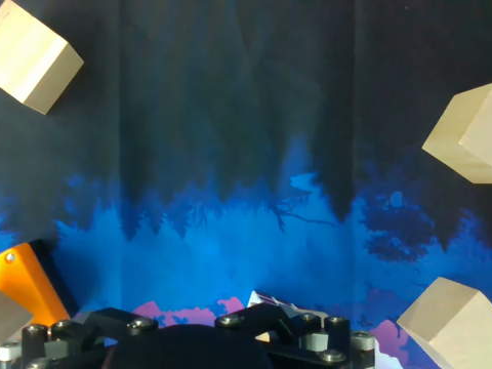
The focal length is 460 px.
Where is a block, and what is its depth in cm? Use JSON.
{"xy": [19, 54], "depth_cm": 36.4}
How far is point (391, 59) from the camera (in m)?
0.43
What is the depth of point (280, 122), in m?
0.43
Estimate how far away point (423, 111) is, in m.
0.43
